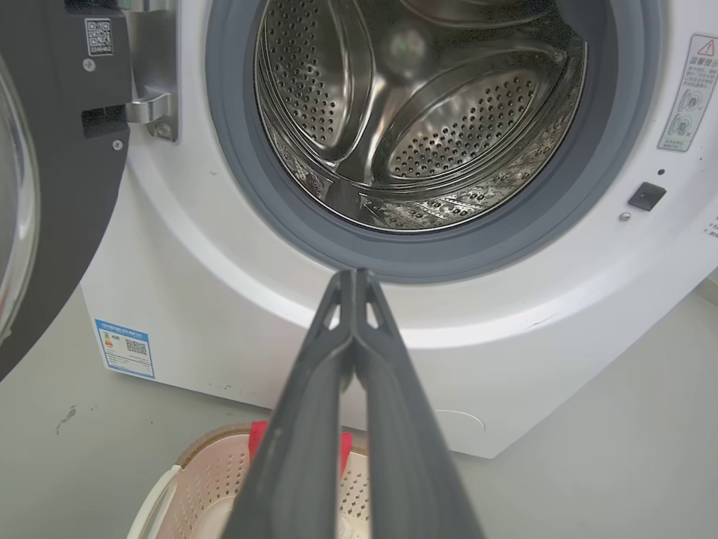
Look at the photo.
1. So how far away from us is the spot at (x=16, y=457) in this picture, in meters? Format: JSON
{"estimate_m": 0.450}
2. So how far away from us is the spot at (x=384, y=49) in this picture, in meters? Format: JSON
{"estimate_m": 0.589}
3. So how far away from us is the spot at (x=520, y=426) in this picture, in meters? Format: JSON
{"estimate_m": 0.517}
